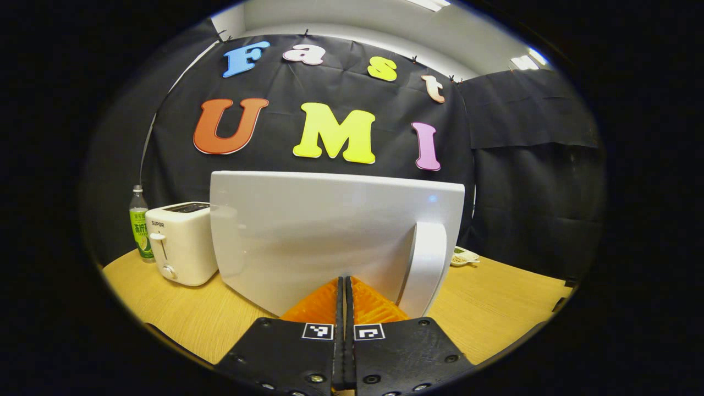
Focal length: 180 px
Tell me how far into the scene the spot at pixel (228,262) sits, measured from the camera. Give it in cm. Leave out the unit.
19.7
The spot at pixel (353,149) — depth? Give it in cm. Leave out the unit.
69.9
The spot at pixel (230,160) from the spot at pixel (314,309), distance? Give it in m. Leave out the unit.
0.653
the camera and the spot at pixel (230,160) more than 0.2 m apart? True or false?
true
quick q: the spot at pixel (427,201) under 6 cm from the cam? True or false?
false
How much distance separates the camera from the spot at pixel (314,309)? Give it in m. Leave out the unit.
0.090
